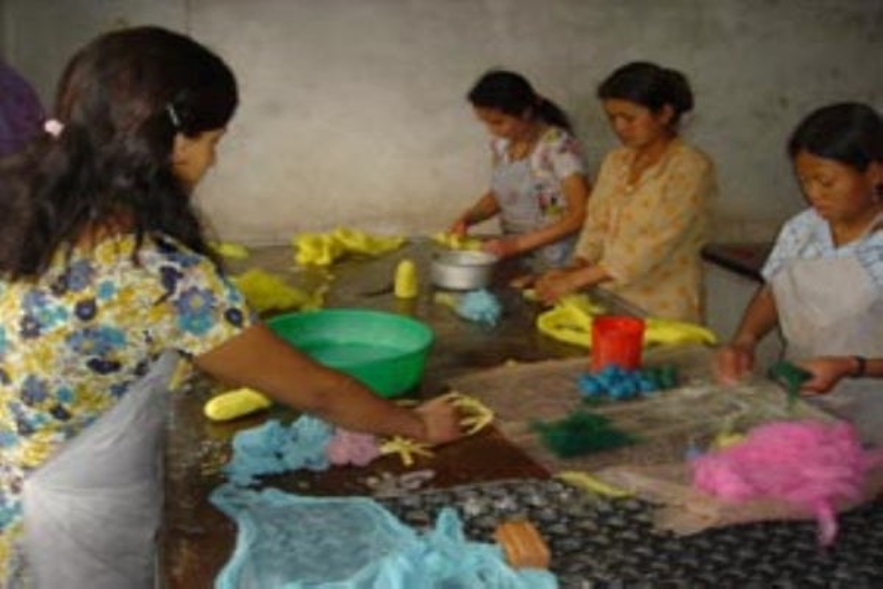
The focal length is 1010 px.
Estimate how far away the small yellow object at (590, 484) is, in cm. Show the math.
Edges: (560, 472), (629, 496)
Actual size: about 12.2 cm
Apparent size = sqrt((629 - 560)^2 + (496 - 472)^2) = 73 px
Distance from the camera = focal length * actual size / apparent size = 1010 * 12.2 / 73 = 168.8 cm
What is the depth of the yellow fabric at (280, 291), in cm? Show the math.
Edges: (231, 279), (326, 293)
Actual size: about 26.4 cm
Apparent size = sqrt((326 - 231)^2 + (293 - 279)^2) = 96 px
Distance from the camera = focal length * actual size / apparent size = 1010 * 26.4 / 96 = 277.8 cm
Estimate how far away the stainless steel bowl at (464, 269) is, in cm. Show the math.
Edges: (430, 267), (494, 270)
Actual size: about 18.8 cm
Apparent size = sqrt((494 - 430)^2 + (270 - 267)^2) = 64 px
Distance from the camera = focal length * actual size / apparent size = 1010 * 18.8 / 64 = 296.7 cm
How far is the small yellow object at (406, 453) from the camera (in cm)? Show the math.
Edges: (381, 443), (433, 456)
Actual size: about 9.5 cm
Apparent size = sqrt((433 - 381)^2 + (456 - 443)^2) = 54 px
Distance from the camera = focal length * actual size / apparent size = 1010 * 9.5 / 54 = 177.7 cm
